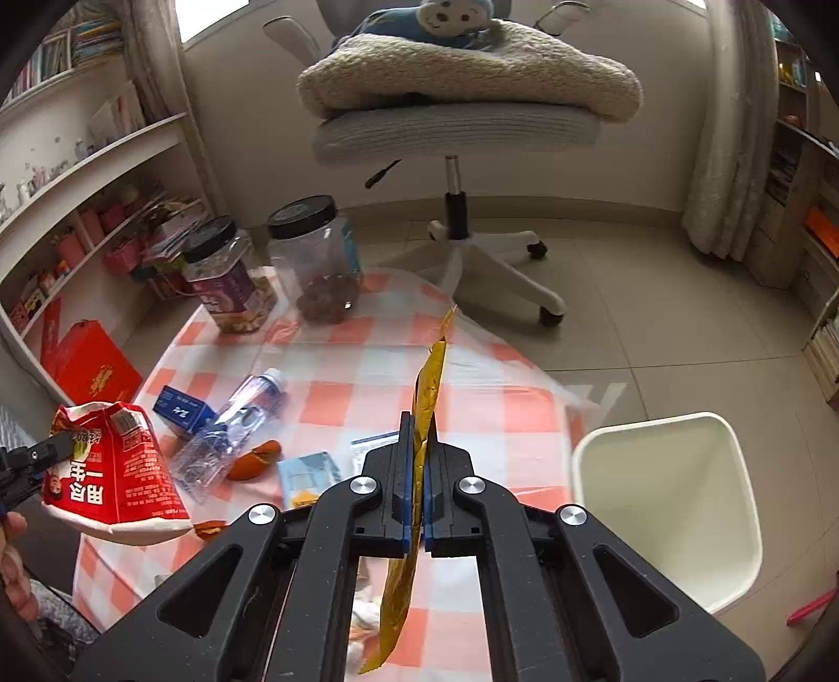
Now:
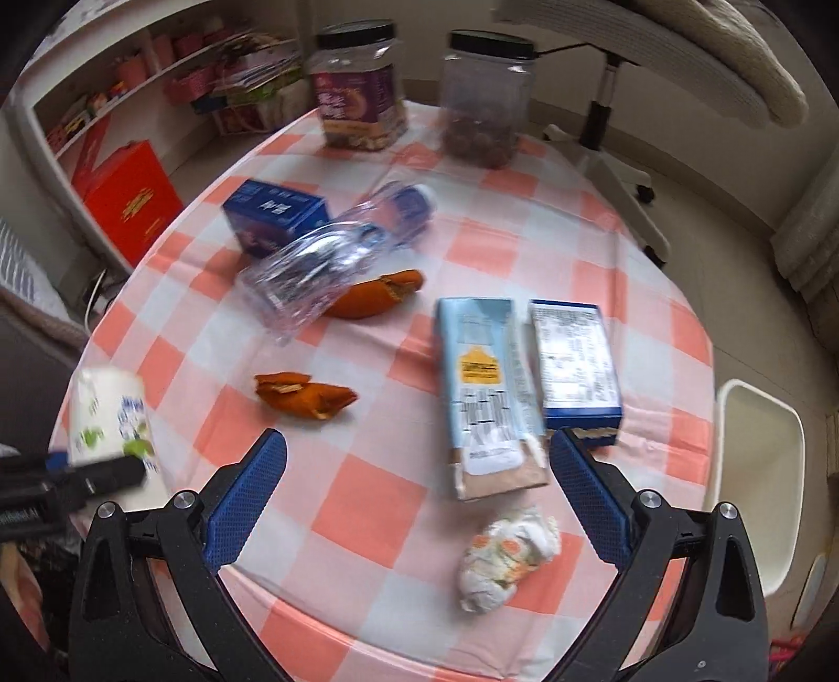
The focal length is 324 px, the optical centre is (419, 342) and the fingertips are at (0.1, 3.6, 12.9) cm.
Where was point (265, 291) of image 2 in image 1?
[177, 479]
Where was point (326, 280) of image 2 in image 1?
[217, 461]
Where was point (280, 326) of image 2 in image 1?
[198, 493]
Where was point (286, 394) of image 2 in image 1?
[211, 534]
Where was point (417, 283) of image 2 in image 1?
[276, 450]
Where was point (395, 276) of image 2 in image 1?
[259, 448]
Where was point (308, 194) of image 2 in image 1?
[198, 399]
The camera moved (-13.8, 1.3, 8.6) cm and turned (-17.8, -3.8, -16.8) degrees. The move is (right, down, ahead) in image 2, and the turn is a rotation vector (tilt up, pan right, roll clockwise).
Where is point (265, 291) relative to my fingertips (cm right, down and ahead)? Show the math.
Match in image 1: (177, 479)
Lens distortion: too large to triangulate
Estimated depth: about 15.8 cm
Right of the camera: about -8.3 cm
Down from the camera: about -2.7 cm
From the fingertips = (right, down, depth) - fingertips = (-8.3, -2.7, 15.8) - (0.1, 3.6, 12.9) = (-8.4, -6.3, 2.9) cm
Would closing now pinch that exact spot? no
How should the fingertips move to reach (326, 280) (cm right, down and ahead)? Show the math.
Match in image 1: (217, 461)
Lens distortion: too large to triangulate
Estimated depth: about 17.9 cm
Right of the camera: about -5.4 cm
Down from the camera: about -3.6 cm
From the fingertips = (right, down, depth) - fingertips = (-5.4, -3.6, 17.9) - (0.1, 3.6, 12.9) = (-5.5, -7.2, 5.0) cm
Would closing now pinch that exact spot? no
